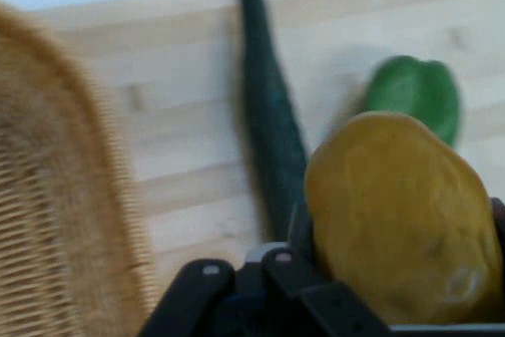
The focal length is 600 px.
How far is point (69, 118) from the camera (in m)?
0.36
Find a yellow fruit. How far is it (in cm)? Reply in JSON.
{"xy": [400, 207], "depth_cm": 14.8}
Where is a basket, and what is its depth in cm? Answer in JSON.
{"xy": [59, 267], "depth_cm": 35.7}
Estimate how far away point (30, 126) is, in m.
0.38
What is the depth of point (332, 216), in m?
0.15
